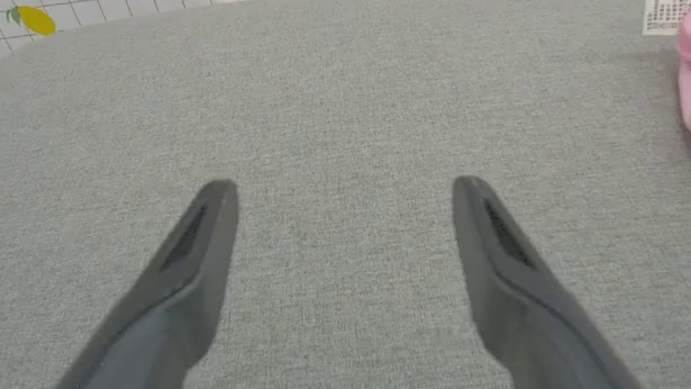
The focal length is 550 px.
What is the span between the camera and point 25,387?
0.214 m

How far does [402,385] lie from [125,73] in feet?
0.949

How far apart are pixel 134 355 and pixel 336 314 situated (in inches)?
6.03

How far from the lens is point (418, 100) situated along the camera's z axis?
0.304 m

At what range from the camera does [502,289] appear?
86 mm

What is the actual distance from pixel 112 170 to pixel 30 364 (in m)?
0.112

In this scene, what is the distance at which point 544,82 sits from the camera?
0.302 metres

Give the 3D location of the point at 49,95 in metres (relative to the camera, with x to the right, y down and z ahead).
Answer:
(-0.207, -0.070, 0.372)

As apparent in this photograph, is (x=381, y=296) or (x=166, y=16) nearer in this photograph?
(x=381, y=296)

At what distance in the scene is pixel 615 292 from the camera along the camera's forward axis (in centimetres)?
21.3

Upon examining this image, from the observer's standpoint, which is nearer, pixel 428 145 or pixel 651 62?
pixel 428 145

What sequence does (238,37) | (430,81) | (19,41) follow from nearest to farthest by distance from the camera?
(430,81), (238,37), (19,41)

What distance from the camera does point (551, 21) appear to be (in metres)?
0.351

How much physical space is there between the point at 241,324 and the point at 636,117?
213mm

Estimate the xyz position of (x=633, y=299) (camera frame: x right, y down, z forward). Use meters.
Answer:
(0.107, 0.039, 0.211)

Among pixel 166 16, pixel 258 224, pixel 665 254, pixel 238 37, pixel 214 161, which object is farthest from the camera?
pixel 166 16

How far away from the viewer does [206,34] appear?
1.329ft

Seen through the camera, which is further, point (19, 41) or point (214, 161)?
point (19, 41)

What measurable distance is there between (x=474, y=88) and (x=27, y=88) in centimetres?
31.7

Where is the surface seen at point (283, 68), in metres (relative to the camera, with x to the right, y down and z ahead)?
(-0.039, -0.082, 0.346)

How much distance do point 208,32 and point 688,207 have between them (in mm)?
329

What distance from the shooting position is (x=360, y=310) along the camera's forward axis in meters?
0.220

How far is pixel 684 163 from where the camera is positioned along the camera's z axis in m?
0.250
